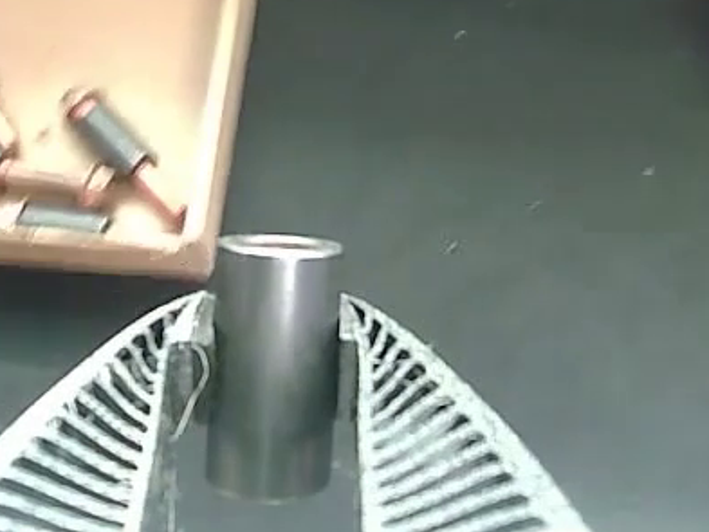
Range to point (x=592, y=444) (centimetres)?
Approximately 30.4 cm

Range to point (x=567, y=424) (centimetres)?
Approximately 30.7 cm

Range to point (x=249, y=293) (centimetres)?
Approximately 12.5 cm

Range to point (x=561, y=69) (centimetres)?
Approximately 36.5 cm

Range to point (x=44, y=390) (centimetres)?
Approximately 30.9 cm

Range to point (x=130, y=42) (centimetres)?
Approximately 36.8 cm

